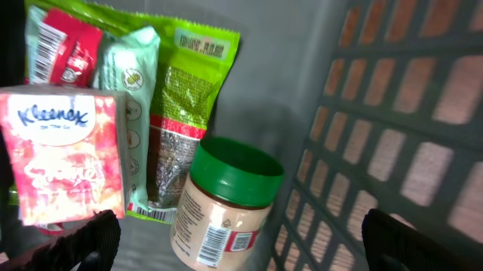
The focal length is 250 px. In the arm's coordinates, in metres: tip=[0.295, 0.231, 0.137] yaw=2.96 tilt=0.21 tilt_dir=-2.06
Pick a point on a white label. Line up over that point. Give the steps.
White label: pixel (53, 119)
Where the gripper would land: (234, 165)
Gap right in the image ≈ -0.092 m
Gap up in the image ≈ 0.034 m
Image right, in the arm's axes = (cos(yaw), sin(yaw)) = (cos(2.96), sin(2.96)) = (-0.984, 0.181)
Image up, in the arm's axes = (-sin(yaw), cos(yaw)) = (-0.181, -0.984)
Move = gap right * image right + gap up * image up = -0.092 * (-0.984, 0.181) + 0.034 * (-0.181, -0.984) = (0.084, -0.050) m
New position = tip + move = (0.295, 0.231) + (0.084, -0.050) = (0.379, 0.181) m
Distance to move = sqrt(0.084^2 + (-0.050)^2) = 0.098 m
Lined up before the move (within 0.02 m)? 0.098 >= 0.02, so no
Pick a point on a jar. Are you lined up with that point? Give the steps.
Jar: pixel (234, 180)
Where the gripper would land: (234, 165)
Gap right in the image ≈ -0.001 m
Gap up in the image ≈ -0.008 m
Image right, in the arm's axes = (cos(yaw), sin(yaw)) = (cos(2.96), sin(2.96)) = (-0.984, 0.181)
Image up, in the arm's axes = (-sin(yaw), cos(yaw)) = (-0.181, -0.984)
Move = gap right * image right + gap up * image up = -0.001 * (-0.984, 0.181) + (-0.008) * (-0.181, -0.984) = (0.002, 0.008) m
New position = tip + move = (0.295, 0.231) + (0.002, 0.008) = (0.297, 0.239) m
Distance to move = sqrt(0.002^2 + 0.008^2) = 0.008 m
Lined up (within 0.02 m)? 0.008 < 0.02, so yes
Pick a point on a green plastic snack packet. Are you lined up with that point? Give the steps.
Green plastic snack packet: pixel (198, 48)
Where the gripper would land: (234, 165)
Gap right in the image ≈ -0.025 m
Gap up in the image ≈ 0.074 m
Image right, in the arm's axes = (cos(yaw), sin(yaw)) = (cos(2.96), sin(2.96)) = (-0.984, 0.181)
Image up, in the arm's axes = (-sin(yaw), cos(yaw)) = (-0.181, -0.984)
Move = gap right * image right + gap up * image up = -0.025 * (-0.984, 0.181) + 0.074 * (-0.181, -0.984) = (0.011, -0.077) m
New position = tip + move = (0.295, 0.231) + (0.011, -0.077) = (0.306, 0.154) m
Distance to move = sqrt(0.011^2 + (-0.077)^2) = 0.078 m
Lined up (within 0.02 m)? 0.078 >= 0.02, so no
